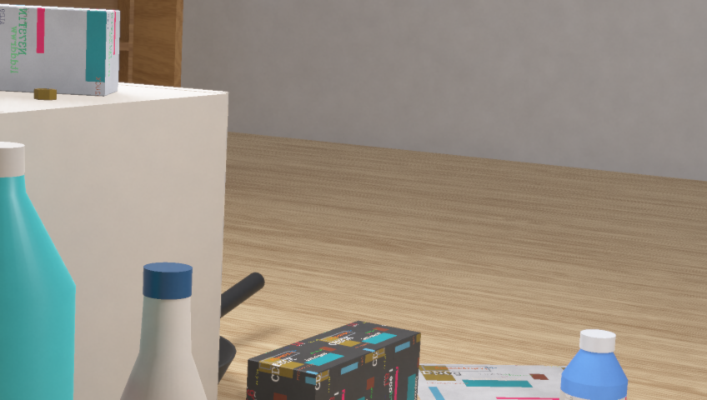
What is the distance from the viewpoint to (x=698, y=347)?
5.374 feet

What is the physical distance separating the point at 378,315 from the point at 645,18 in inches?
73.17

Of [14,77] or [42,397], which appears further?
[14,77]

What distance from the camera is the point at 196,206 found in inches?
39.32

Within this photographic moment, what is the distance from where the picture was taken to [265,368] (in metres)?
1.098

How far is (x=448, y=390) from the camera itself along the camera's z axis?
4.600 ft

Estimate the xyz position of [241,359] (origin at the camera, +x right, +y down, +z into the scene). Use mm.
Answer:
(-124, 176, 1480)

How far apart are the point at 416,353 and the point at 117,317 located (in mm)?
380

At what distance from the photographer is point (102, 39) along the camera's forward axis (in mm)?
928

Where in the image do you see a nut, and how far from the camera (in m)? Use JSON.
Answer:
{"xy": [45, 94], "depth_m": 0.880}

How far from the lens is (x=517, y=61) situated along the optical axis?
3.496 meters

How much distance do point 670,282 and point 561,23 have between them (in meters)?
1.520

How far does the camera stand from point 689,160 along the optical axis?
3.328 m

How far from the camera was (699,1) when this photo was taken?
3.275 metres

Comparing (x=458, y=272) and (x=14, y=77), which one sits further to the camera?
(x=458, y=272)

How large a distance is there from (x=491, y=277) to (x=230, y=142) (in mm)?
1747

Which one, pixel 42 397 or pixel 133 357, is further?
pixel 133 357

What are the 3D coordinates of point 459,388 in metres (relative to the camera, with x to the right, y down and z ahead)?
(0.112, 0.199, 1.410)
